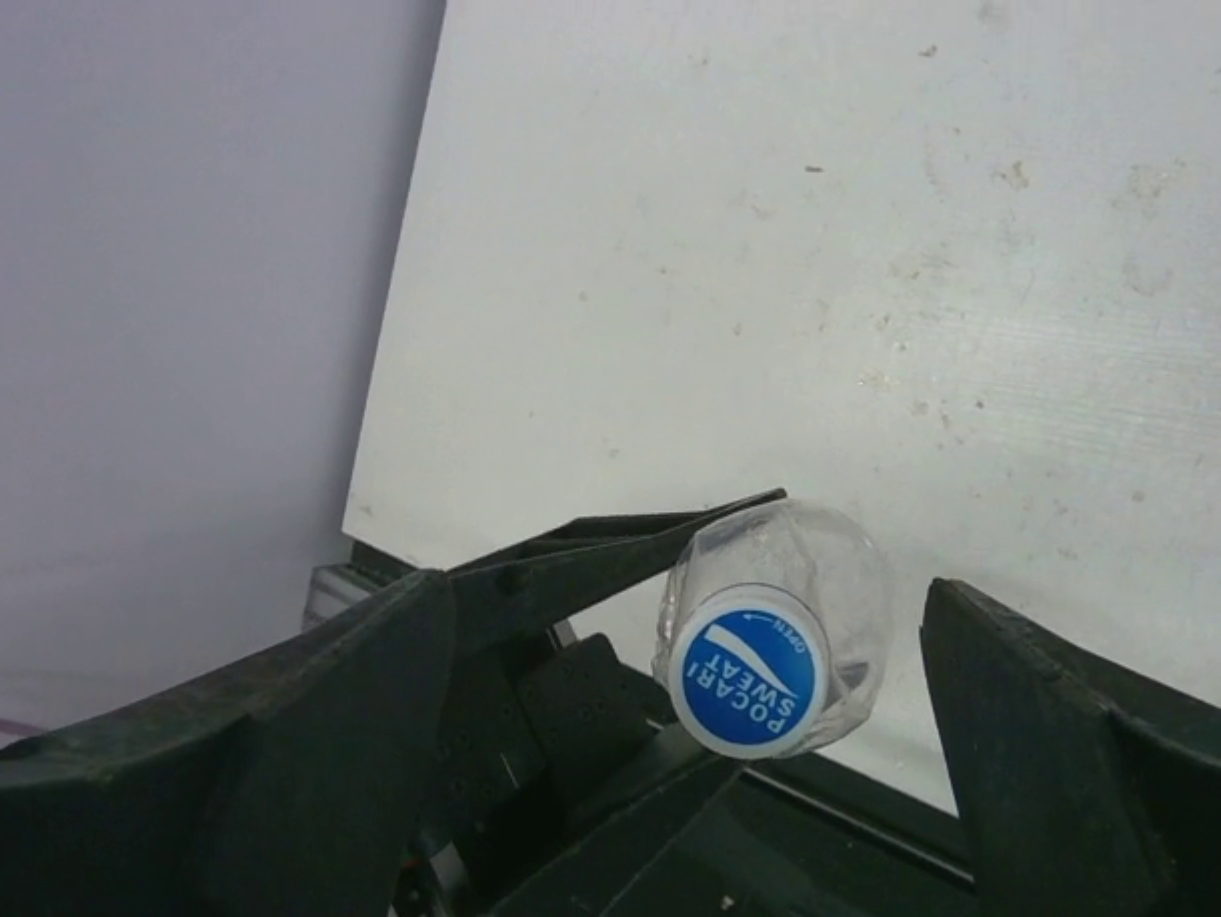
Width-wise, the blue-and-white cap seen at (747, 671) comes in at 1.1 in.
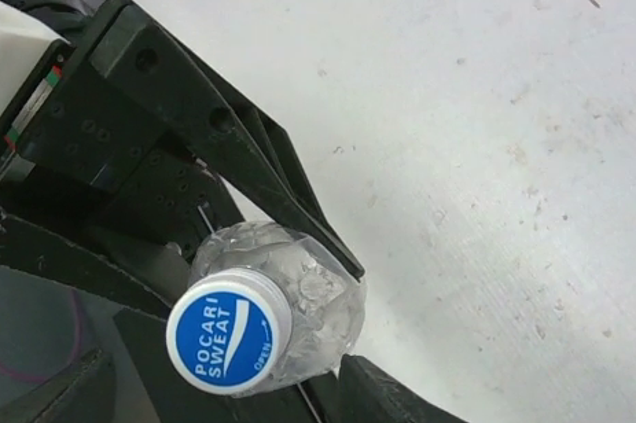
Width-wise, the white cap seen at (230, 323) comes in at 1.2 in.
